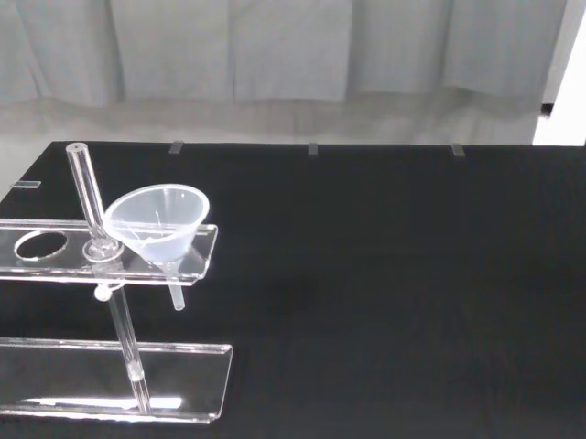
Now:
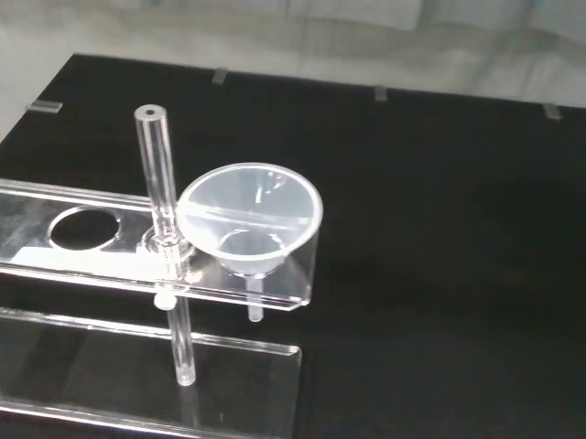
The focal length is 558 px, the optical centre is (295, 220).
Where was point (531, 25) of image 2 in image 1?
[443, 86]
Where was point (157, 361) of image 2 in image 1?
[114, 367]
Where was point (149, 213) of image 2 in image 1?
[89, 231]
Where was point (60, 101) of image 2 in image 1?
[39, 180]
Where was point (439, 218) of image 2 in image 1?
[357, 241]
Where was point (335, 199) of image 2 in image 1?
[270, 234]
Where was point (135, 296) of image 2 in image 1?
[97, 321]
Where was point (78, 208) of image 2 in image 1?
[37, 233]
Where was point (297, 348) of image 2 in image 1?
[229, 347]
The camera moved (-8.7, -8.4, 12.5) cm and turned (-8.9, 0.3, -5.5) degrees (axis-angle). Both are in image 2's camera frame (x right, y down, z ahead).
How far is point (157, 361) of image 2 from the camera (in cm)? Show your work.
Match in image 1: (114, 367)
Lens distortion: small
Corrected for the turn = (114, 367) rotated by (8.9, -0.3, 5.5) degrees = (107, 260)
Disparity in y = 260 − 361 = -101 px
Pixels from centre = 260 − 220 = 40 px
Depth = (focal length × move down − pixels from centre × move ahead) / disparity = (558 × (-8.4) − 40 × 12.5) / (-101) = (-4687.2 − 500) / (-101) = -5187.2 / (-101) = 51.4 cm
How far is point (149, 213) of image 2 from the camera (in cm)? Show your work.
Match in image 1: (89, 231)
Lens distortion: small
Corrected for the turn = (89, 231) rotated by (8.9, -0.3, 5.5) degrees = (87, 124)
Disparity in y = 124 − 213 = -89 px
Pixels from centre = 124 − 220 = -96 px
Depth = (focal length × move down − pixels from centre × move ahead) / disparity = (558 × (-8.4) − (-96) × 12.5) / (-89) = (-4687.2 − (-1200)) / (-89) = -3487.2 / (-89) = 39.2 cm
